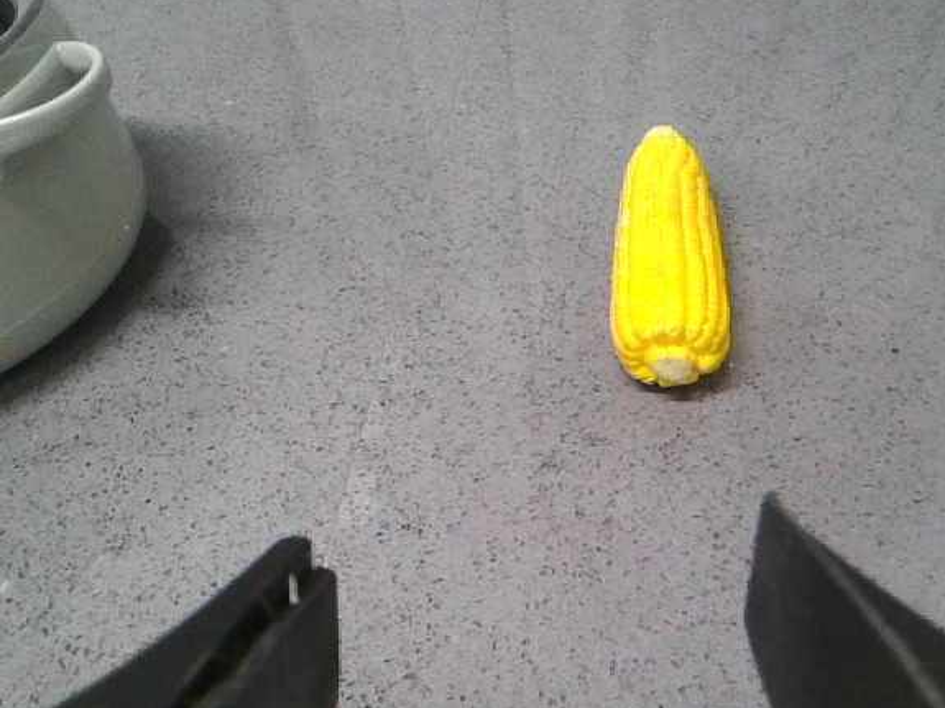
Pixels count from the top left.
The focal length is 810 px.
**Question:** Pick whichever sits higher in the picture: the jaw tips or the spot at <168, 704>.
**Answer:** The jaw tips

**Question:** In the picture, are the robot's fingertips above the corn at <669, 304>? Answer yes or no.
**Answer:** No

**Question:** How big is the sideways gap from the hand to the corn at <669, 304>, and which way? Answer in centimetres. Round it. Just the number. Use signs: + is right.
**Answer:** 6

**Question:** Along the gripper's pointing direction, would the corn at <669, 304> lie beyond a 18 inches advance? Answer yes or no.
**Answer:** No

